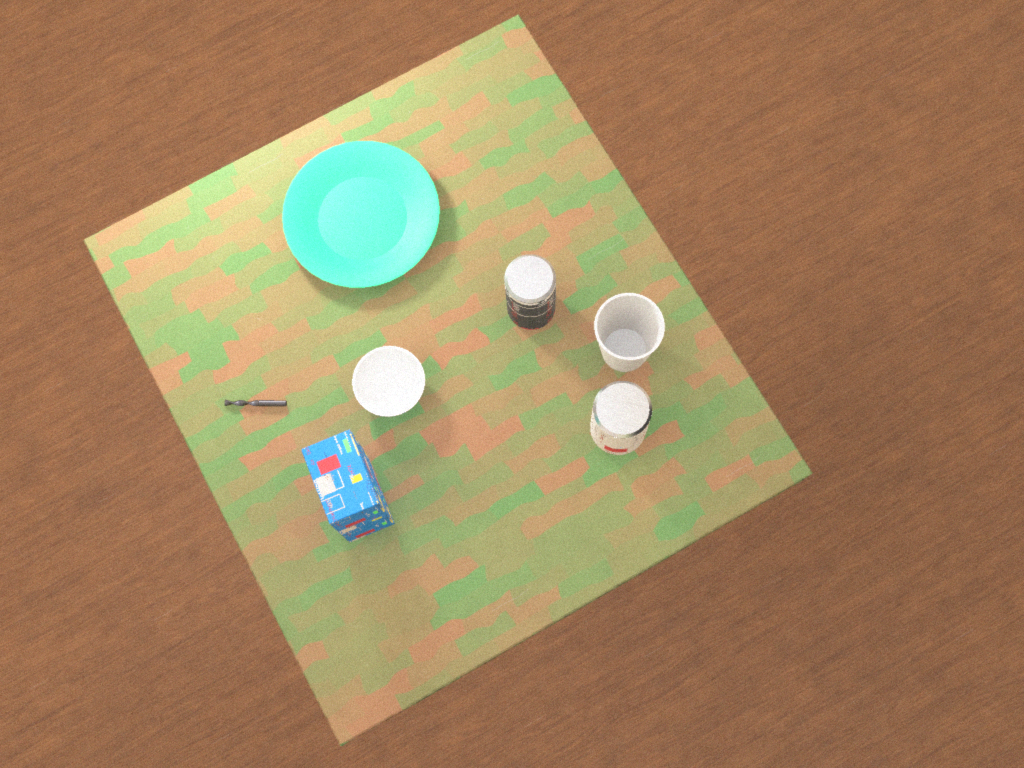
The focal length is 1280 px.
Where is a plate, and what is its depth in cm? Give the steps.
Pixel: (360, 214)
Endpoints: (286, 238), (435, 189)
Span in the image = sqrt((435 - 286)^2 + (238 - 189)^2) = 157 px
Physical span ≈ 21.6 cm
Depth = focal length * physical span / span in the image = 1280 * 21.6 / 157 = 176.1 cm
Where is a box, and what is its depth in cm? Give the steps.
Pixel: (347, 486)
Endpoints: (320, 497), (375, 475)
Span in the image = sqrt((375 - 320)^2 + (497 - 475)^2) = 59 px
Physical span ≈ 7.0 cm
Depth = focal length * physical span / span in the image = 1280 * 7.0 / 59 = 151.9 cm
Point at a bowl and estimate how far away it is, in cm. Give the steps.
Pixel: (388, 381)
Endpoints: (363, 406), (413, 356)
Span in the image = sqrt((413 - 363)^2 + (406 - 356)^2) = 71 px
Physical span ≈ 9.5 cm
Depth = focal length * physical span / span in the image = 1280 * 9.5 / 71 = 171.3 cm
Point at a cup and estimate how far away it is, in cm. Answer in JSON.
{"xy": [628, 330], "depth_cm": 172.5}
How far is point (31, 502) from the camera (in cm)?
261.9
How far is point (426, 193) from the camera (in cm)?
177.0
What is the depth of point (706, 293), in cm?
269.7
